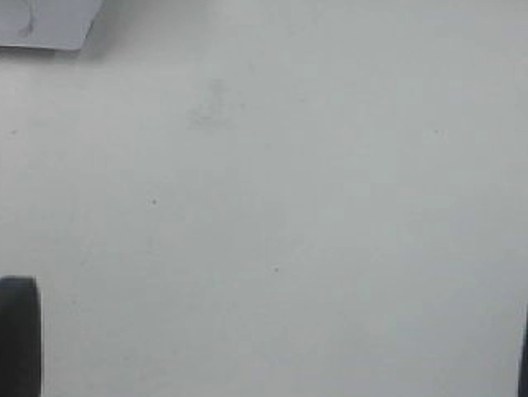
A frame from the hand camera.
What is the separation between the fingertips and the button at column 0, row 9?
Distance is 17.1 inches.
